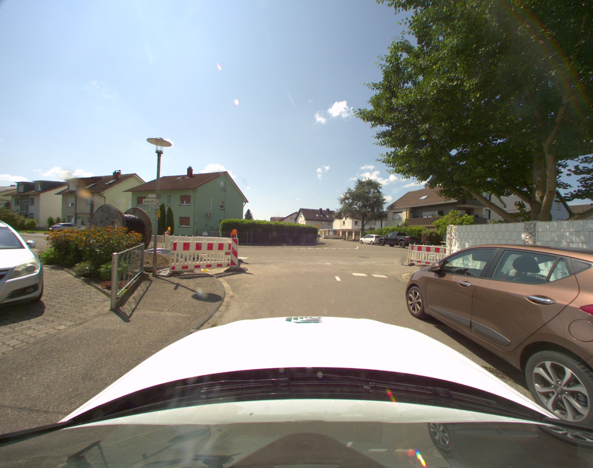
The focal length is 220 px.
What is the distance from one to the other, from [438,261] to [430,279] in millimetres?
321

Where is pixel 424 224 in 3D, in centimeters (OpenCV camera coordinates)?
(2106, -129, 3764)

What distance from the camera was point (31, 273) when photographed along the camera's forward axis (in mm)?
3536

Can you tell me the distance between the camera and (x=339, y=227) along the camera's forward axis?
234 feet

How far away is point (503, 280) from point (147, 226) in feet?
43.5

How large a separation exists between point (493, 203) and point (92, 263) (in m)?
11.6

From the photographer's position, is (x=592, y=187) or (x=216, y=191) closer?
(x=592, y=187)

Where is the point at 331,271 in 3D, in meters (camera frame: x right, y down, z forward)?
(1.21, 1.49, 8.69)

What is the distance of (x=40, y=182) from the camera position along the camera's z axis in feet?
131

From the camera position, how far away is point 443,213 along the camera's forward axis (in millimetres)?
35145

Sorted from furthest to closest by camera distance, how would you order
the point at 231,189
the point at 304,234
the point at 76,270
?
1. the point at 231,189
2. the point at 304,234
3. the point at 76,270

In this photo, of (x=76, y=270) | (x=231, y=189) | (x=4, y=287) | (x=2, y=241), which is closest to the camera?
(x=4, y=287)

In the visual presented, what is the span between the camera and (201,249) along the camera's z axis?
7688mm

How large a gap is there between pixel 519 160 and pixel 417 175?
269 centimetres

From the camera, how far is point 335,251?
1687 centimetres

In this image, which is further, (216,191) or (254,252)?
(216,191)

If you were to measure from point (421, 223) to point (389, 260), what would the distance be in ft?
90.3

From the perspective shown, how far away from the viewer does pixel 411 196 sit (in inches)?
1676

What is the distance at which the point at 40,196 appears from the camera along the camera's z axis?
39108 mm

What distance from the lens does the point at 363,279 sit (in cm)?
743

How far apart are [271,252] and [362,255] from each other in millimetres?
6152

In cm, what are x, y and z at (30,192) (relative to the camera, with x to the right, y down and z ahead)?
(-4907, -717, 4034)

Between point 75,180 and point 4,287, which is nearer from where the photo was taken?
point 4,287
